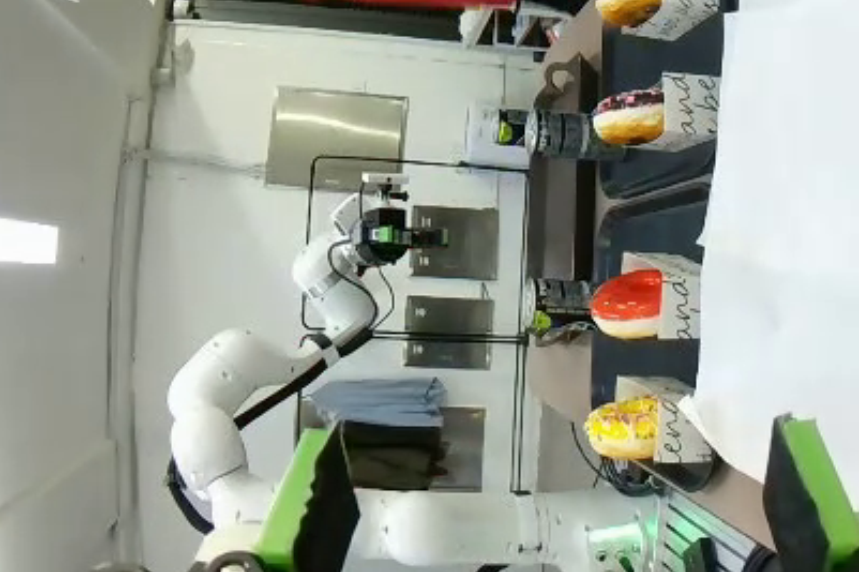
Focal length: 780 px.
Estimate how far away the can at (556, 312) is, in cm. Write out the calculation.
Real size ≈ 8.1 cm
Edges: (556, 279), (556, 339)
Size in pixels = 339 - 279 = 60 px
Depth = focal length · real size / size in pixels = 780 · 8.1 / 60 = 105.3 cm
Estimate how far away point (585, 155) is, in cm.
97.9
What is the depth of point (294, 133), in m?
4.652
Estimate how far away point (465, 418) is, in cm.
457.1
